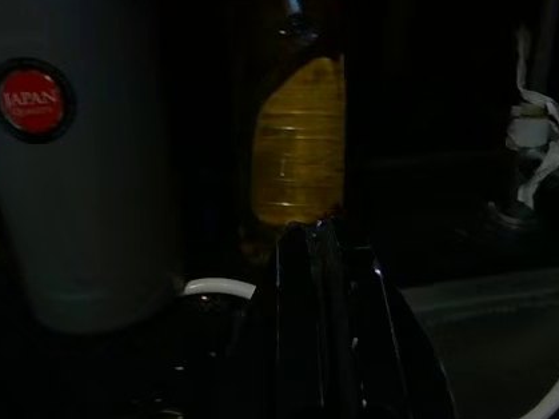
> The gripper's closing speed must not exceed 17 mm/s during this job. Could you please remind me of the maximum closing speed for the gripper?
The gripper's maximum closing speed is 17 mm/s.
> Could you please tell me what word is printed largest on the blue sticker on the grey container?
The sticker is actually red rather than blue, and its largest word is "JAPAN".
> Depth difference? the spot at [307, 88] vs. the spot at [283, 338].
11.8 inches
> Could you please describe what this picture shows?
A grey container with a round sticker stands to the left of a clear bottle-like object with a yellow section, with dark gripper parts in front and a white, twisted strip of material at the right.
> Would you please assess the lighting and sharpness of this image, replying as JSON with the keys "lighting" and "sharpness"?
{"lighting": "very dark", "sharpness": "somewhat blurry"}
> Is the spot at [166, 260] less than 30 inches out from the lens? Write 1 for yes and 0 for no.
1
